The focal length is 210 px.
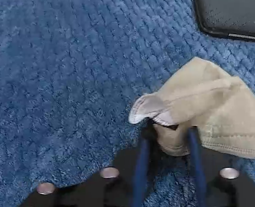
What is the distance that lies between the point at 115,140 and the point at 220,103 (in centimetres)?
6.9

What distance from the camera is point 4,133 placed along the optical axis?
13.1 centimetres

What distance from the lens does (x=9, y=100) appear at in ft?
0.483

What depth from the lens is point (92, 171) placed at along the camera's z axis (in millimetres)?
119

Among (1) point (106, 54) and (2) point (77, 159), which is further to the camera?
(1) point (106, 54)

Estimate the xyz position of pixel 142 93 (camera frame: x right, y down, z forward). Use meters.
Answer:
(0.011, -0.007, 0.153)

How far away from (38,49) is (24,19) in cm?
6.5

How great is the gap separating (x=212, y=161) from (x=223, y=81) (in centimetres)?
6.3

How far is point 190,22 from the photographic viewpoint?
205mm

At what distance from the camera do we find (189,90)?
123 mm

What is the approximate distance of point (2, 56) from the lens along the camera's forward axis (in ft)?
0.577

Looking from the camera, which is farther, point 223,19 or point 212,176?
point 223,19

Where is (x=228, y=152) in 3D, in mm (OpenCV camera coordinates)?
(57, 30, 111)

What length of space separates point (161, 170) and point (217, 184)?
0.051m

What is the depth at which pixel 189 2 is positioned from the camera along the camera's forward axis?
0.739 feet

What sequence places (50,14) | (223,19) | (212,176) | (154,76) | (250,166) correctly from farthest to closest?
(50,14), (223,19), (154,76), (250,166), (212,176)

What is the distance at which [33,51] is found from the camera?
0.180m
